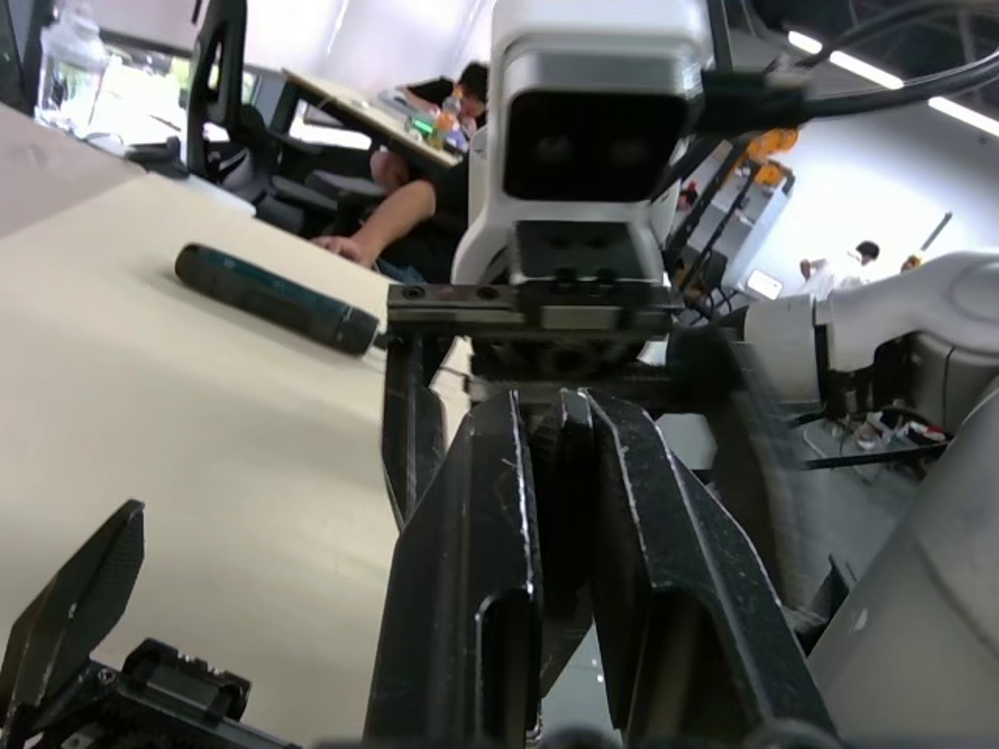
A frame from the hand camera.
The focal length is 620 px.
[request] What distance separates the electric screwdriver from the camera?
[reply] 50 centimetres
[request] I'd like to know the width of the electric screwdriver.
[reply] 4 centimetres
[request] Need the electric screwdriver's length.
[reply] 17 centimetres
